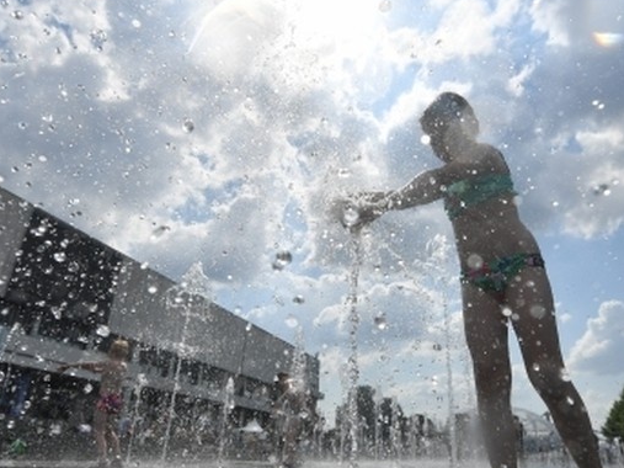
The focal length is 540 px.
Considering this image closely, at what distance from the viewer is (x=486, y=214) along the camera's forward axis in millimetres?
3095

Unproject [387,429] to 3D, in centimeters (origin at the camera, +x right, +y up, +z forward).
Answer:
(917, -2353, 6424)

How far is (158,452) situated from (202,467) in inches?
266

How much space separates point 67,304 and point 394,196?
4119 cm

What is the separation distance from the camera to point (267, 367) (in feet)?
193

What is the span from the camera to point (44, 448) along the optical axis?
1104cm

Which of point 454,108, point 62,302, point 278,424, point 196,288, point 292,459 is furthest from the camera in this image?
point 196,288

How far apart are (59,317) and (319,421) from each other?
763 inches

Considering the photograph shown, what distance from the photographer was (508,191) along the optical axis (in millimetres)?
3153

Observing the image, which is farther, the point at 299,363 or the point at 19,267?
the point at 299,363

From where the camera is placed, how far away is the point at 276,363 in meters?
60.6

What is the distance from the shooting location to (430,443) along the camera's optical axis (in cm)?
4302

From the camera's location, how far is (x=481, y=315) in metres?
3.03

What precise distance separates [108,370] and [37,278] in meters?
29.0

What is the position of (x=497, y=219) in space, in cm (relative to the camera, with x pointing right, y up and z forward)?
(107, 8, 305)

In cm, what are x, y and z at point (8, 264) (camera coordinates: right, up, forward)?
(-1749, -179, 3198)

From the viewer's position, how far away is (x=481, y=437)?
311cm

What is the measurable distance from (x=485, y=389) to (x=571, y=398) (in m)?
0.47

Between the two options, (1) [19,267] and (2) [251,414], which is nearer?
(1) [19,267]

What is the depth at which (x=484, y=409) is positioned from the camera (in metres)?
3.04

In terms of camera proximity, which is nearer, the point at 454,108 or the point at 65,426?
the point at 454,108

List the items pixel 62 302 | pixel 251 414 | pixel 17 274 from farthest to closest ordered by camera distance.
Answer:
pixel 251 414 > pixel 62 302 > pixel 17 274

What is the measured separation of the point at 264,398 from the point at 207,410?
9.48 meters
